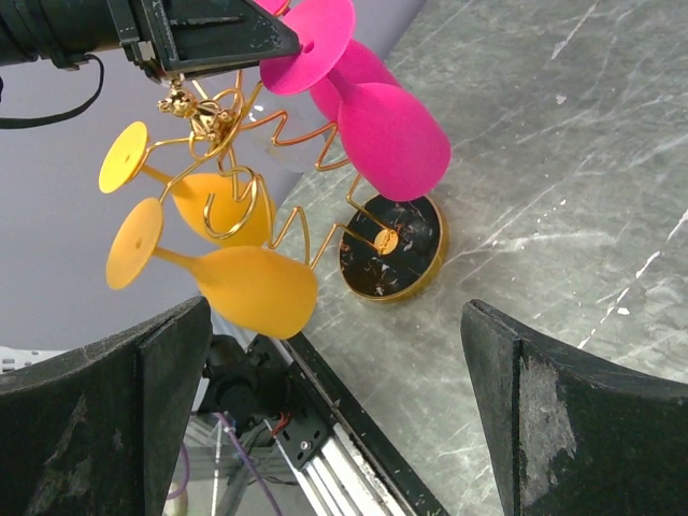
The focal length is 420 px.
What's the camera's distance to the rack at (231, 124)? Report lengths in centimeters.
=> 33.6 cm.
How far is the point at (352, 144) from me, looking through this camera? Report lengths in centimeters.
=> 34.4 cm.
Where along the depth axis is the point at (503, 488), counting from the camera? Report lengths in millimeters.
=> 111 mm.
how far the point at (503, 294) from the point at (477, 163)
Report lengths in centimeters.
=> 17.3 cm.
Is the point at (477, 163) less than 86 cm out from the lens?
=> Yes.
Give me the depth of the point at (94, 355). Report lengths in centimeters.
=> 8.8 cm.
